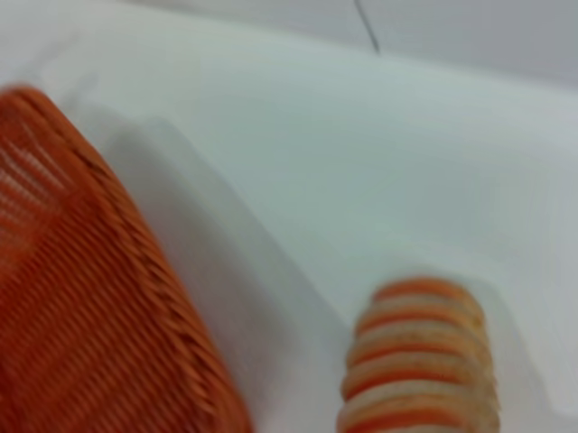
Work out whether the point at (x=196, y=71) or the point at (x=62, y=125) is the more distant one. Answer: the point at (x=196, y=71)
